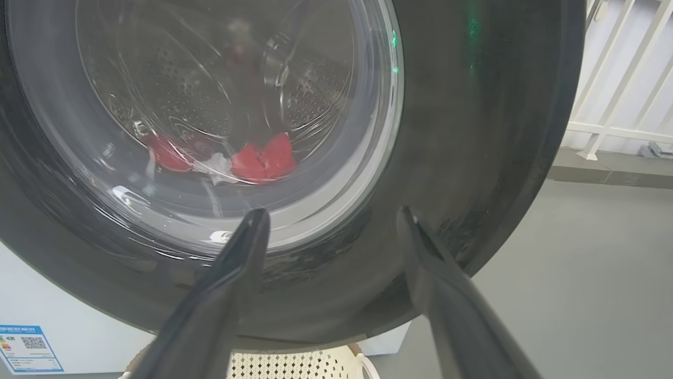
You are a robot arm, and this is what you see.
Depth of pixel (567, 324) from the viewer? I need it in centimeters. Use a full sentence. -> The z-distance from the camera to pixel (567, 324) is 75.2 cm.
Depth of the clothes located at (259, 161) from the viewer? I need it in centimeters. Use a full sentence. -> The z-distance from the camera to the clothes located at (259, 161) is 40.6 cm.
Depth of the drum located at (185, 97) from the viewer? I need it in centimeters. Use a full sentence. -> The z-distance from the camera to the drum located at (185, 97) is 37.0 cm.
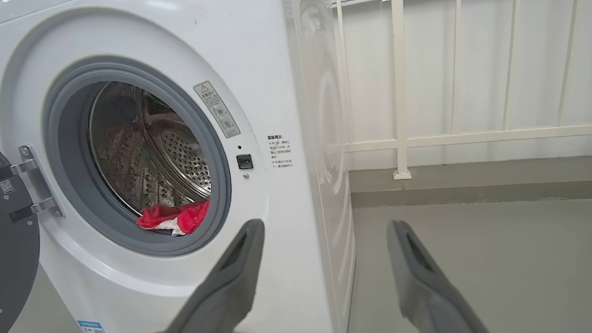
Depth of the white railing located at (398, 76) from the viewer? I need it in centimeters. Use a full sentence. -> The z-distance from the camera to the white railing located at (398, 76) is 127.1 cm.
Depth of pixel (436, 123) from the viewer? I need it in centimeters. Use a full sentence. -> The z-distance from the camera to pixel (436, 123) is 140.6 cm.
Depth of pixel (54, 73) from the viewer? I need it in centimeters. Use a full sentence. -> The z-distance from the camera to pixel (54, 73) is 51.0 cm.
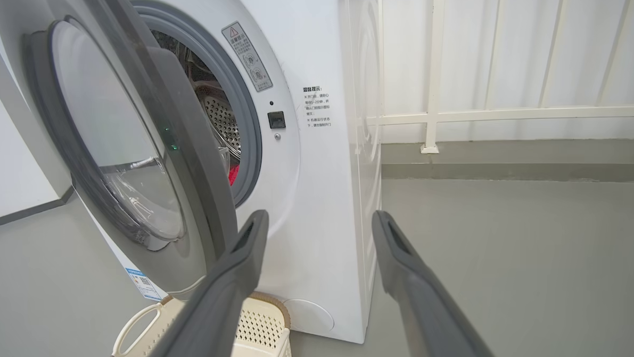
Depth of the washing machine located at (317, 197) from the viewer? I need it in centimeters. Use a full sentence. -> The z-distance from the camera to the washing machine located at (317, 197) is 37.3 cm.
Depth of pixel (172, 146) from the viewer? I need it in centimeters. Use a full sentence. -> The z-distance from the camera to pixel (172, 146) is 19.5 cm.
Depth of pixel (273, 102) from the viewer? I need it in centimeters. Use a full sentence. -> The z-distance from the camera to pixel (273, 102) is 35.0 cm.
